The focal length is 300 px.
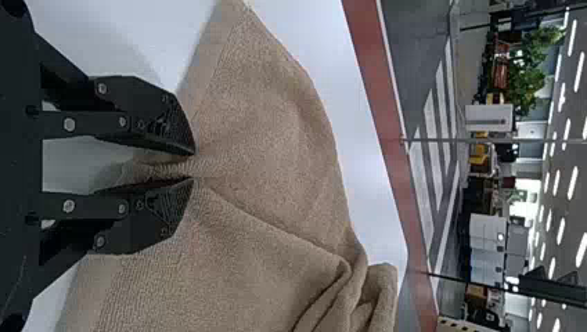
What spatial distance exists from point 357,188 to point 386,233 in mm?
168

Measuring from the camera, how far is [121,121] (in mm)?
132

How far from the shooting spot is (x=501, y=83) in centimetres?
854.4

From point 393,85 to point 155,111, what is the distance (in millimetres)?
3287

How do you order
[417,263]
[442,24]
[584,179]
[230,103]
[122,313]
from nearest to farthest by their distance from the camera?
[122,313] < [230,103] < [417,263] < [442,24] < [584,179]

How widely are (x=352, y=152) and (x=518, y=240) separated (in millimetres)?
9212

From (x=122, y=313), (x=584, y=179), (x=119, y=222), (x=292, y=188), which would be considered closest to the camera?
(x=119, y=222)

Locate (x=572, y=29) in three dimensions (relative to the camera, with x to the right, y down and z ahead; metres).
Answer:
(7.375, -3.578, 7.883)

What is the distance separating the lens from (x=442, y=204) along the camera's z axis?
5.648m

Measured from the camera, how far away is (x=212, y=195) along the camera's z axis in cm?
21.5

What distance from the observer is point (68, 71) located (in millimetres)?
118

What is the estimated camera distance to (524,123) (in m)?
8.814

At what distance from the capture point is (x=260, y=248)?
258 millimetres

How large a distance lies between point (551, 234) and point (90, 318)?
9966mm

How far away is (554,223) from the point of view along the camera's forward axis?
24.348 feet

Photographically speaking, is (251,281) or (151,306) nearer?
(151,306)

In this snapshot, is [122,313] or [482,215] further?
[482,215]

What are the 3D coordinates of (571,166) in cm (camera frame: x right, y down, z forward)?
(657.8, 4.5, 704.1)

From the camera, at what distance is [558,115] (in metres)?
8.326

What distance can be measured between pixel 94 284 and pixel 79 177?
5.9 centimetres

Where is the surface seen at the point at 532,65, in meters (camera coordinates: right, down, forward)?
(6.738, -2.802, 8.377)

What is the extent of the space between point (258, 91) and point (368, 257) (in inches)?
13.86

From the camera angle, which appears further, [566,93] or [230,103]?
[566,93]
